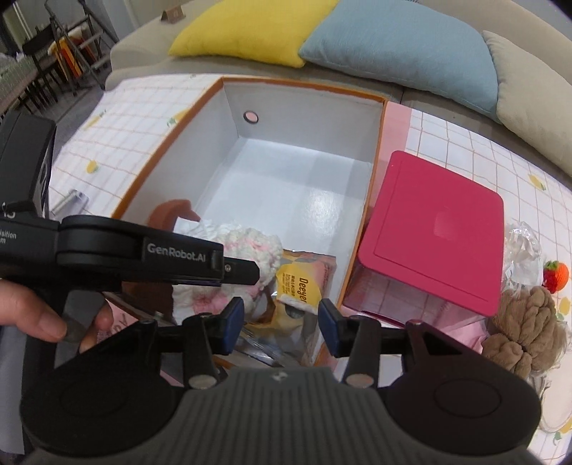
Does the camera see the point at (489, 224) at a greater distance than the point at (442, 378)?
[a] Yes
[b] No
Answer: a
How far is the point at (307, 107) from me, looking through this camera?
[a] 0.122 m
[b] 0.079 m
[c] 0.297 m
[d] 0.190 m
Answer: c
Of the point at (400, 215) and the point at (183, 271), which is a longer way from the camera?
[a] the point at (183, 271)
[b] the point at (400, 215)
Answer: b
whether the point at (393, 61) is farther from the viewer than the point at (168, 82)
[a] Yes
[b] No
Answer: b
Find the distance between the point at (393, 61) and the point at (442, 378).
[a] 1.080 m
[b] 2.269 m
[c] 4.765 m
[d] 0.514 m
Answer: d
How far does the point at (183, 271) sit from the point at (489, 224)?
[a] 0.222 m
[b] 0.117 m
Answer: a
